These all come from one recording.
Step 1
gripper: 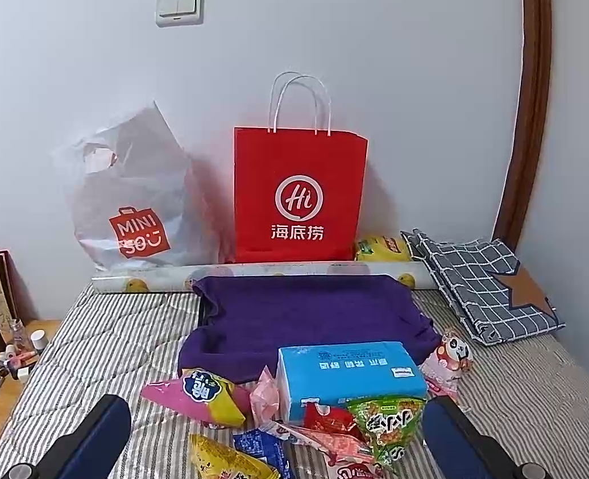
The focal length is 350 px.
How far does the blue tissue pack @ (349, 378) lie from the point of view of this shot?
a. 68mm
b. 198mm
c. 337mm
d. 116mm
c.
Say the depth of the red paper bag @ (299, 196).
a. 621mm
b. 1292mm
a.
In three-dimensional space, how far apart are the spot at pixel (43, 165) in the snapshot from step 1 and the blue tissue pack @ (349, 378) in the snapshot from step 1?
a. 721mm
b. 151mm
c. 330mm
a.
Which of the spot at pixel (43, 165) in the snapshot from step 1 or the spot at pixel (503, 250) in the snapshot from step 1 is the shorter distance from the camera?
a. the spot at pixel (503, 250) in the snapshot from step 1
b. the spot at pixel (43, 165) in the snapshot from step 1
b.
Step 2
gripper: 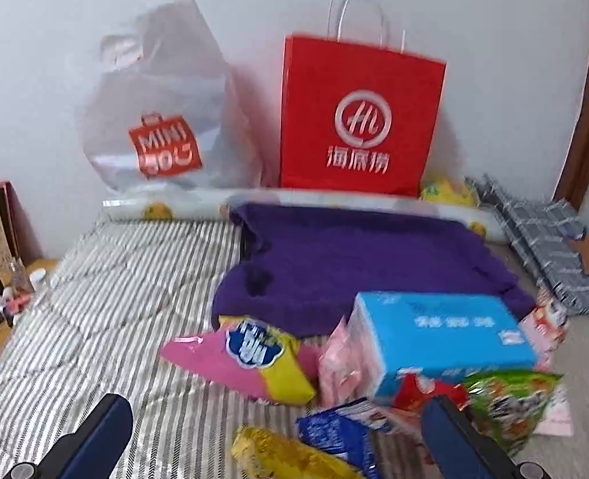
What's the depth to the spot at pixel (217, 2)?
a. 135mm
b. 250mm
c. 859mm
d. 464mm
d.
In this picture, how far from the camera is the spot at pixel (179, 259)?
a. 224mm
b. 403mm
b.
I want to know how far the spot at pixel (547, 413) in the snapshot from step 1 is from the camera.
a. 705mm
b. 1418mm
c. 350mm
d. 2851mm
c.
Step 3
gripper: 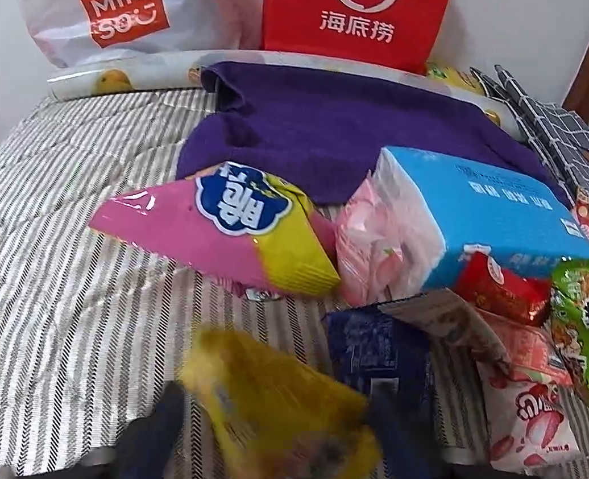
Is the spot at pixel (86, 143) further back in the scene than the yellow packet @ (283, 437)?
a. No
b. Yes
b.
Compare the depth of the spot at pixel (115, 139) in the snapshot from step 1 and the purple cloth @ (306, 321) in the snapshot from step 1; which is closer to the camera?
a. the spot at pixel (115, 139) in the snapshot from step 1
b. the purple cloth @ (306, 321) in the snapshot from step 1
a.
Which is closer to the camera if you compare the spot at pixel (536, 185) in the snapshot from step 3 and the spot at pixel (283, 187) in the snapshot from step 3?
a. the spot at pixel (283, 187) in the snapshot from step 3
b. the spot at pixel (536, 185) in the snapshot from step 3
a.
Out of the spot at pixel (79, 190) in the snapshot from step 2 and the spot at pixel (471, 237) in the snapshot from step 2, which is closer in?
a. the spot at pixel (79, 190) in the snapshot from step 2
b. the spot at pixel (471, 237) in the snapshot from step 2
b.
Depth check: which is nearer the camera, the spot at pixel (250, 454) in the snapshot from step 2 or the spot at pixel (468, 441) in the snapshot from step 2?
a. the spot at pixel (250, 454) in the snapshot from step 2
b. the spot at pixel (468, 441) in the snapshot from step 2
b.
